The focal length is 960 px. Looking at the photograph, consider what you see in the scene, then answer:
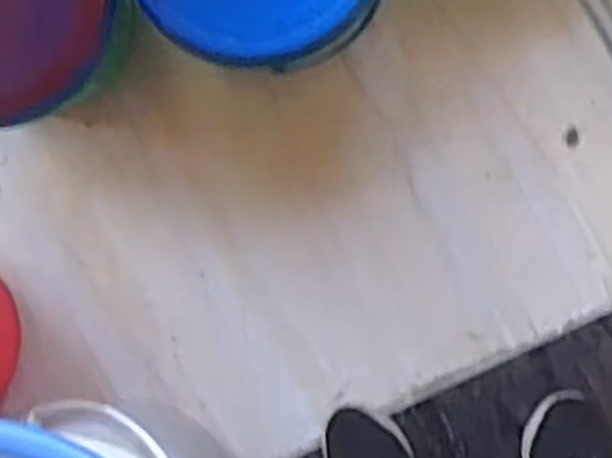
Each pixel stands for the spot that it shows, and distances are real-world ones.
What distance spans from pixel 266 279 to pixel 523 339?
304mm

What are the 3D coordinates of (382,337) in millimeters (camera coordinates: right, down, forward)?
(89, 126, 1168)

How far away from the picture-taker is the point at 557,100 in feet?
3.747

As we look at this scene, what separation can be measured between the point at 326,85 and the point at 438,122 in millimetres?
137

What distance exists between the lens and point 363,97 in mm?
1144

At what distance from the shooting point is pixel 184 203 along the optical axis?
1.157 m

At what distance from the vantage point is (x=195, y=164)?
115.5 centimetres

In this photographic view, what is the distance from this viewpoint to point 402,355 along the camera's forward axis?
116.9 cm

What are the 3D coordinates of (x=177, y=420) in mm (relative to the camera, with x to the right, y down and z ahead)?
(-157, 232, 1181)

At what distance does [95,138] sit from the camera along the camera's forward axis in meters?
1.151

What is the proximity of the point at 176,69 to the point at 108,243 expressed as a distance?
0.756ft

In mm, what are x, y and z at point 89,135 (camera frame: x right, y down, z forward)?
(-264, -114, 1150)

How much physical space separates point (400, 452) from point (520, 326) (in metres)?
0.202

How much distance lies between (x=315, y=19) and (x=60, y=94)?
269mm

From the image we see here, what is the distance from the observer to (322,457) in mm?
1161

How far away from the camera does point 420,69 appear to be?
1.142 meters

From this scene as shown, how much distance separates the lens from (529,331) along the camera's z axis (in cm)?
116.6

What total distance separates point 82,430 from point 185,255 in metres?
0.277
